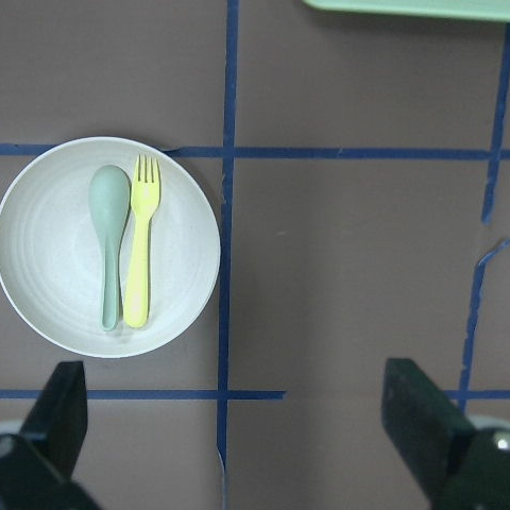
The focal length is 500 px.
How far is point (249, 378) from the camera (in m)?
0.489
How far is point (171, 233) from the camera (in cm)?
45.6
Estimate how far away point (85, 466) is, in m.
0.510
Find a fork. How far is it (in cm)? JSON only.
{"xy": [145, 196], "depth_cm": 43.7}
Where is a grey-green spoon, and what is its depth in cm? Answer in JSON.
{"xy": [109, 185], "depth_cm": 43.8}
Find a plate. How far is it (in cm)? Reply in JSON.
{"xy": [46, 247], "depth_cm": 45.7}
